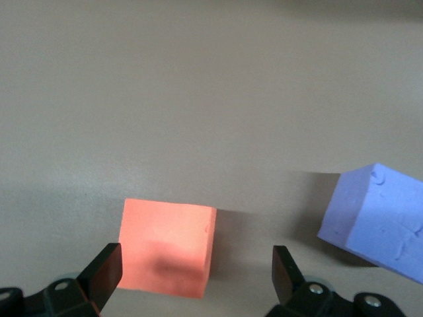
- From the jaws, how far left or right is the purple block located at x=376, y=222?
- Roughly 0.117 m right.
